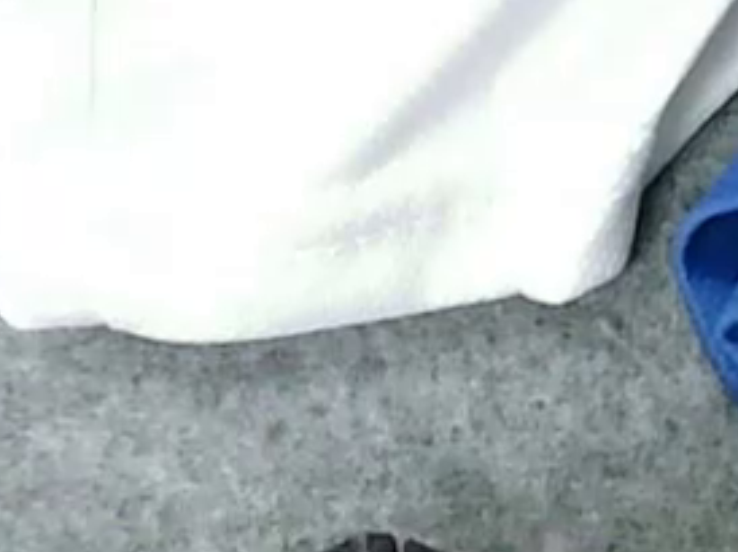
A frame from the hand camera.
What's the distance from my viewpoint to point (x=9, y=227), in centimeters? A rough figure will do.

Roughly 14 cm.

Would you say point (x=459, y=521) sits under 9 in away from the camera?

Yes

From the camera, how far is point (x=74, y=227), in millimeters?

About 137 mm.

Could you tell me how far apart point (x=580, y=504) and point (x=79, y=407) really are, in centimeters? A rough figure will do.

It comes to 6 cm.

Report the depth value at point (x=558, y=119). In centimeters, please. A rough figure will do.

Around 14 cm.

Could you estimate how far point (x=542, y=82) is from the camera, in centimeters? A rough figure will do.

14 cm.

